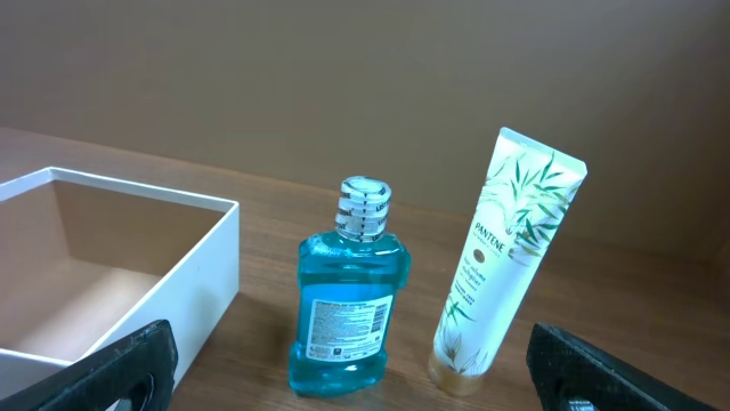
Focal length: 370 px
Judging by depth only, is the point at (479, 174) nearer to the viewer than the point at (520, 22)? No
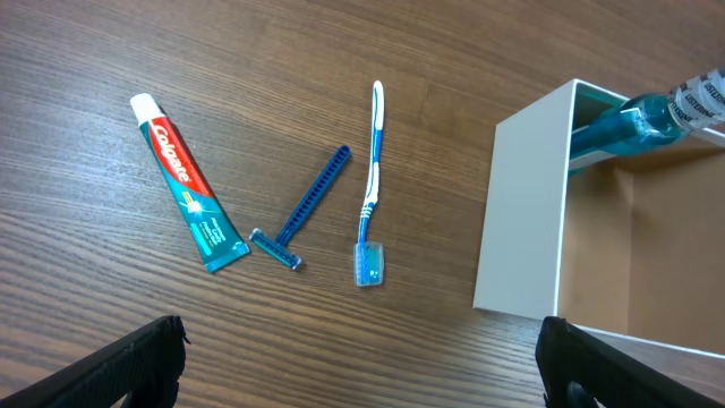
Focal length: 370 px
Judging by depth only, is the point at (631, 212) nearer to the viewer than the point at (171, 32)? No
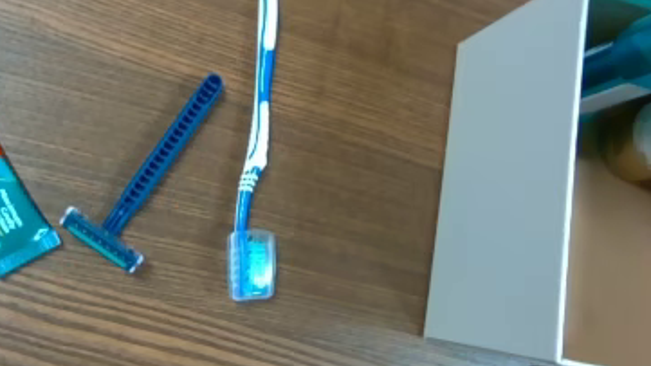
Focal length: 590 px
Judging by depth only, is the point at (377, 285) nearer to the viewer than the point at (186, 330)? No
